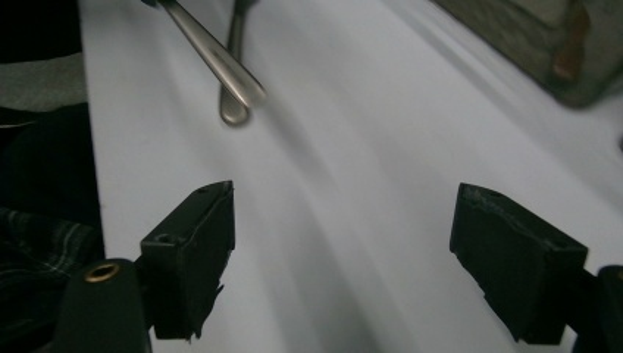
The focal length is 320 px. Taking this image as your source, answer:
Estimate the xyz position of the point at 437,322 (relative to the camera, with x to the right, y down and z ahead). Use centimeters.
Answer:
(5.2, 6.0, 13.0)

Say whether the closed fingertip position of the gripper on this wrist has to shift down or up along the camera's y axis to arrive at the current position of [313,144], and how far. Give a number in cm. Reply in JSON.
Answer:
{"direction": "up", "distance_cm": 2.5}

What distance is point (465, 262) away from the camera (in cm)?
9.2

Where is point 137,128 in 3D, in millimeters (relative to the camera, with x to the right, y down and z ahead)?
(-112, -31, 205)

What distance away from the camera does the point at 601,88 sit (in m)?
0.163

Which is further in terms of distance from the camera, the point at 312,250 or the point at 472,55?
the point at 472,55

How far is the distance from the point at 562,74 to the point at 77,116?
35.9 centimetres

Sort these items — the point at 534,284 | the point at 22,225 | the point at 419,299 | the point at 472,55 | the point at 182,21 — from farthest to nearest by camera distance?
the point at 22,225
the point at 472,55
the point at 182,21
the point at 419,299
the point at 534,284

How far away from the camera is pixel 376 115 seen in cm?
19.2

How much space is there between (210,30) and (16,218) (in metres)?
0.210

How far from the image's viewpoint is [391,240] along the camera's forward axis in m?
0.151

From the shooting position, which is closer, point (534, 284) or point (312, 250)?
point (534, 284)

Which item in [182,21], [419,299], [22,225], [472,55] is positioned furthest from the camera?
[22,225]

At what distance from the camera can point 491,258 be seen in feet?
0.264

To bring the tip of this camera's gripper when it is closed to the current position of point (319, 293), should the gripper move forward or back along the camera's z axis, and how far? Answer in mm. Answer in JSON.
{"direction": "forward", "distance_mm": 29}

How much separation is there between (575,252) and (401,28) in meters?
0.210

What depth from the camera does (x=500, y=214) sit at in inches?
3.04

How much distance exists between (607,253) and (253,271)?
157 millimetres

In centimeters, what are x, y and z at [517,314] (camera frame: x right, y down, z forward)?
(4.7, 3.1, 7.2)

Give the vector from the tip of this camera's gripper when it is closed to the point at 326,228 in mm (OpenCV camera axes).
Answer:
(-1, 19, 44)

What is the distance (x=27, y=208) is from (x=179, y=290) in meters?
0.271

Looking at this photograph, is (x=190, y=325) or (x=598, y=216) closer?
(x=190, y=325)

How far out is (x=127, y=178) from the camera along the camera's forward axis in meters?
0.185

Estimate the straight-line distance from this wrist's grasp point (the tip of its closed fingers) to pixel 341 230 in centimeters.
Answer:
4.8

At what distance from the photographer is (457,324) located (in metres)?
0.129

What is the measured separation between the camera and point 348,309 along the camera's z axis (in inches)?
5.37

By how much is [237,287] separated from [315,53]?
16.4 centimetres
